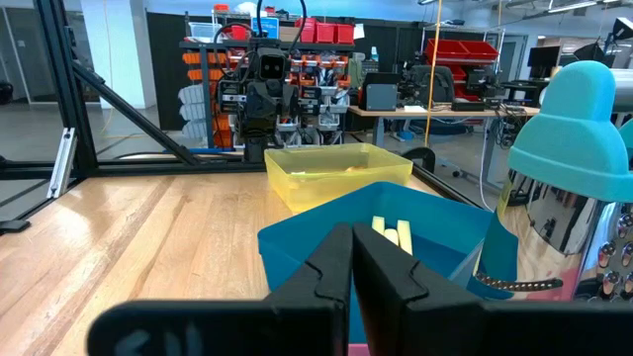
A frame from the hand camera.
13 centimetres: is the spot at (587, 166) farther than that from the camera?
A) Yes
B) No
A

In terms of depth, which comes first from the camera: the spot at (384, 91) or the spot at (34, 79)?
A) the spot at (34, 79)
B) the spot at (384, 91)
B

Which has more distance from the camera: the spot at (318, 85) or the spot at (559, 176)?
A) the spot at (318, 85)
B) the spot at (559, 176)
A

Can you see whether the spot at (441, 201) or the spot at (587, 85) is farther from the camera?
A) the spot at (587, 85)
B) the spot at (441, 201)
B

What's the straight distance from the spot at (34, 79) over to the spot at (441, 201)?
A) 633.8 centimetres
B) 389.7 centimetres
A

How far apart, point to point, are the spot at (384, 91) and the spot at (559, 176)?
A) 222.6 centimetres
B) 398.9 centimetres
A

